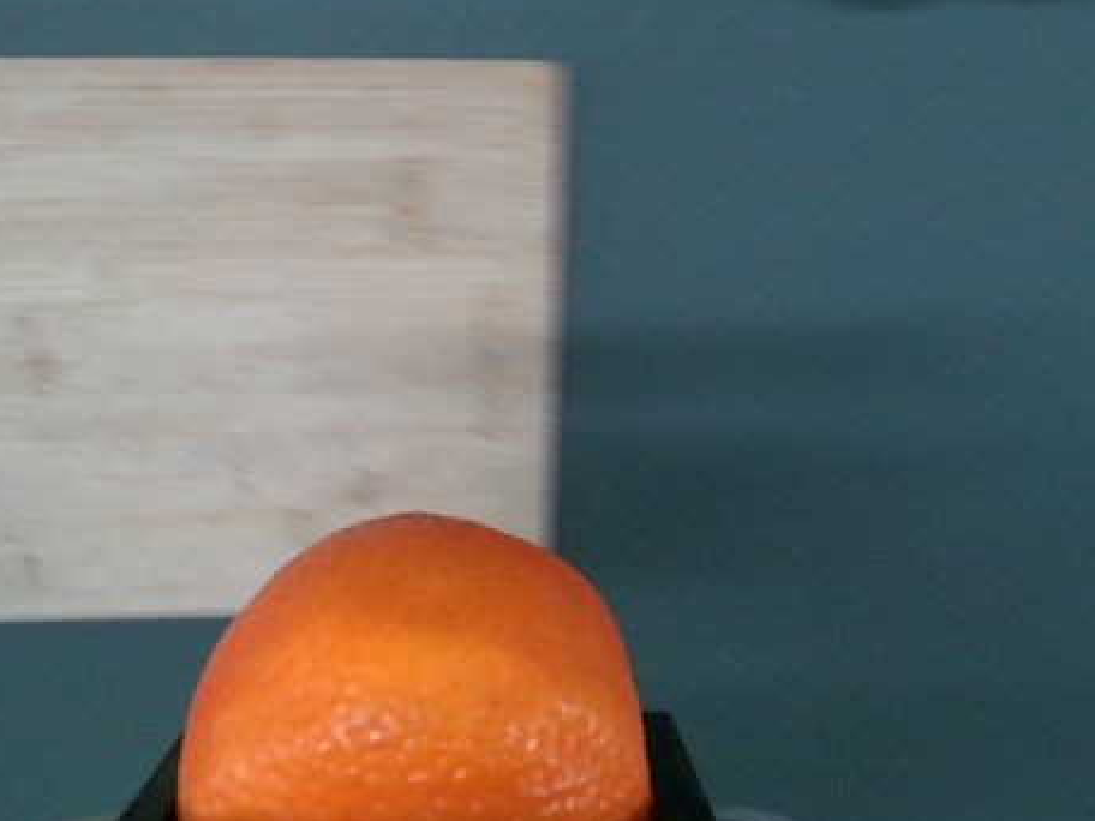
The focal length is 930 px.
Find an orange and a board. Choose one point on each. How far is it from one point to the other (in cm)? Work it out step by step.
Orange: pixel (414, 764), depth ≈ 11.4 cm
Board: pixel (152, 325), depth ≈ 37.8 cm
Gap across the image ≈ 15.5 cm
Depth gap = 37.8 - 11.4 = 26.4 cm
Distance = √(gap across the image² + depth gap²) = √(15.5² + 26.4²) = 30.6 cm
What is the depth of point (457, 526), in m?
0.15
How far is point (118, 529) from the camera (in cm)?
41.3
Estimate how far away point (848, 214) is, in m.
0.39
